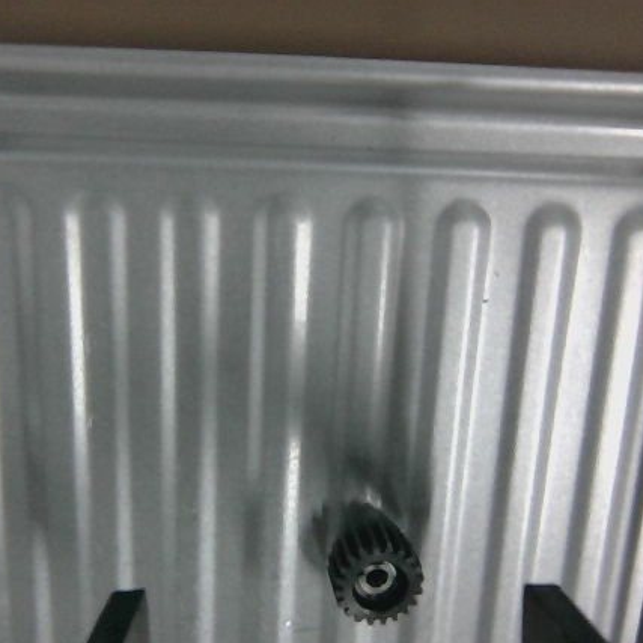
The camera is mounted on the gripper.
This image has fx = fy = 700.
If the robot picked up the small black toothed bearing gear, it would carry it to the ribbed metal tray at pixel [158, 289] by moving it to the left in the frame.
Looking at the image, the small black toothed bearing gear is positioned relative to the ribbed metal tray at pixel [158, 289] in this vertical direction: down.
